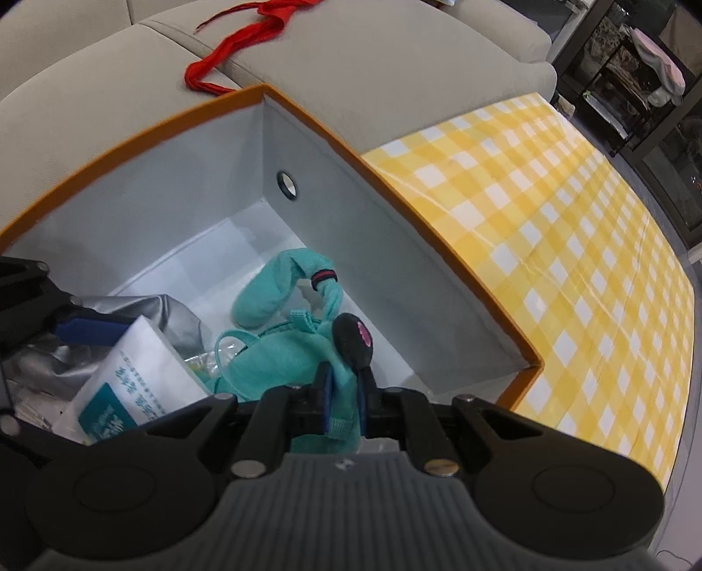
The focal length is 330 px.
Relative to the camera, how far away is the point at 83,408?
0.125m

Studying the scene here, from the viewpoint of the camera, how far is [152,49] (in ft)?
1.059

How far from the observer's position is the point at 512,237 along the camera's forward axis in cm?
30.4

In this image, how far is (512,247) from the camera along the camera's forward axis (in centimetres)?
29.9

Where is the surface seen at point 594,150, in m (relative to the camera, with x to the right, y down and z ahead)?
(0.494, -0.291, 0.467)

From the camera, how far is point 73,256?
0.146 meters

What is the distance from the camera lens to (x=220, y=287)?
22.5cm

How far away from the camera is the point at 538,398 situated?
0.798ft

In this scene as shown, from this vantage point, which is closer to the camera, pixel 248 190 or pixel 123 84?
pixel 248 190

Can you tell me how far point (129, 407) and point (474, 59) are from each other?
2.381ft

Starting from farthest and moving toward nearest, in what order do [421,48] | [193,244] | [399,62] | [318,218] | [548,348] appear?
1. [421,48]
2. [399,62]
3. [548,348]
4. [193,244]
5. [318,218]

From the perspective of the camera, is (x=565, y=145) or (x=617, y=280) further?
(x=565, y=145)

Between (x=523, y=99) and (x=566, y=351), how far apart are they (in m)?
0.456

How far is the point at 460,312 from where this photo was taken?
0.152 meters

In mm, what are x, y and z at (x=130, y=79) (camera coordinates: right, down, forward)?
(-285, -284, 289)

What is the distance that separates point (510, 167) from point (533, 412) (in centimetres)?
28.8

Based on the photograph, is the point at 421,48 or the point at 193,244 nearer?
the point at 193,244

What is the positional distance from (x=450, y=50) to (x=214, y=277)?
1.947ft

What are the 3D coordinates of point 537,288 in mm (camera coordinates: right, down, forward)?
(189, -8, 287)

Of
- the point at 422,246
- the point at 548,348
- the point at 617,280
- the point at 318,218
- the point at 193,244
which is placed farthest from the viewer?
the point at 617,280

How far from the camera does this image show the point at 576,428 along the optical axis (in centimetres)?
24.0

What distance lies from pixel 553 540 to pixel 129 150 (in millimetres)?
207

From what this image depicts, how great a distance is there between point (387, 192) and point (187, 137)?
4.55 inches
